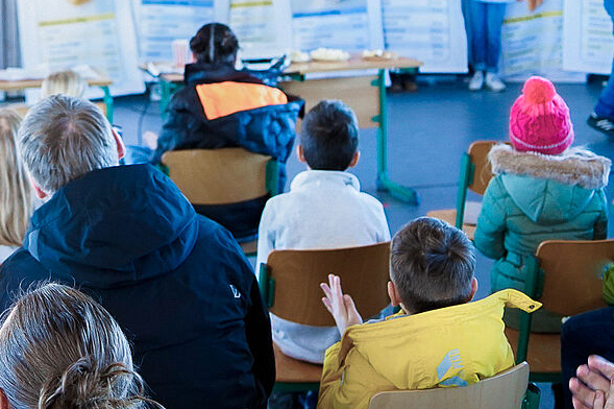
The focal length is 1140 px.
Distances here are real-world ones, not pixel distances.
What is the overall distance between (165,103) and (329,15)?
2777 mm

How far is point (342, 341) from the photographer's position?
7.72 ft

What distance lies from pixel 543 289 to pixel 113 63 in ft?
21.0

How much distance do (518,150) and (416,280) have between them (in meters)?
1.34

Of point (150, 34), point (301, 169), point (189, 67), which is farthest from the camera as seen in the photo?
point (150, 34)

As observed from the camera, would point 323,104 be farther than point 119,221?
Yes

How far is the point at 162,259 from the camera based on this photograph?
2.17 m

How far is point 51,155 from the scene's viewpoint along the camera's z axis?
2.47m

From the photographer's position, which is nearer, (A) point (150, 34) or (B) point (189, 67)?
(B) point (189, 67)

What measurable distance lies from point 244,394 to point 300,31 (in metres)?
6.80

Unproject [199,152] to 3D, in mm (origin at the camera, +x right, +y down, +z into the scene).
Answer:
(-394, -189, 4169)

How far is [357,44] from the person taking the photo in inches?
355

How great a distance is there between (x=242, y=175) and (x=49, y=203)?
6.75 ft

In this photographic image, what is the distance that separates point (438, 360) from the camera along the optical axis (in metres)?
2.27

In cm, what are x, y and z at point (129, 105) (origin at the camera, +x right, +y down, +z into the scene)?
(-142, -79, 908)

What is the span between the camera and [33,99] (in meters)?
6.65

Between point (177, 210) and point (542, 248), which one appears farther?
point (542, 248)

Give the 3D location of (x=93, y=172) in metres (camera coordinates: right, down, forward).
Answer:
(-0.41, -0.06, 2.17)

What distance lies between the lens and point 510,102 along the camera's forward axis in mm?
8697

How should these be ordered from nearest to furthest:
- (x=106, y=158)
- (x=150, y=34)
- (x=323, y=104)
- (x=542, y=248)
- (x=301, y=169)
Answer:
(x=106, y=158)
(x=542, y=248)
(x=323, y=104)
(x=301, y=169)
(x=150, y=34)

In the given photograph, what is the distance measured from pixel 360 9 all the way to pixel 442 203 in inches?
132

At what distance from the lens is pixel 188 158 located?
4149 mm

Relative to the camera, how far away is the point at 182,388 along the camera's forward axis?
221cm
